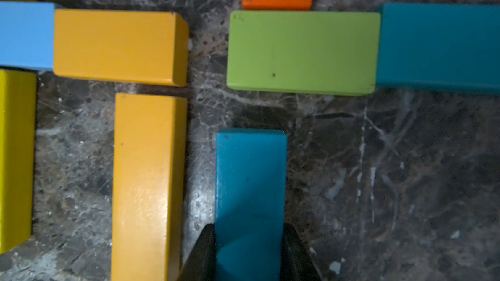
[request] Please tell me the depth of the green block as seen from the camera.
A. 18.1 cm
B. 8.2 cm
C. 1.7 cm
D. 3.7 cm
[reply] B. 8.2 cm
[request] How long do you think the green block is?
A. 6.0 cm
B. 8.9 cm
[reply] A. 6.0 cm
